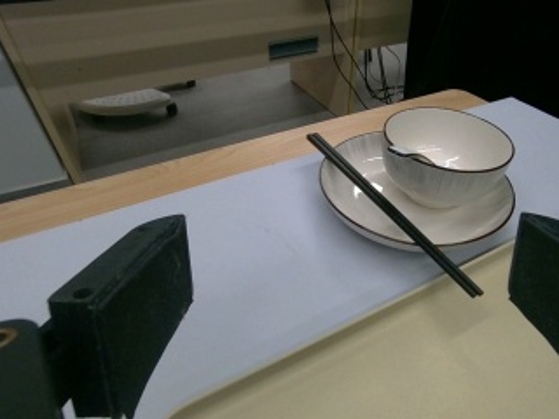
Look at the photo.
Question: For someone facing the lens head-on, which arm, left or right, would have to reach across their body to touch the white plate at pixel <456, 226>?
Answer: right

Question: To shove the bowl at pixel <448, 152> toward the middle of the image, which side of it do you press on, left or right?
Answer: right

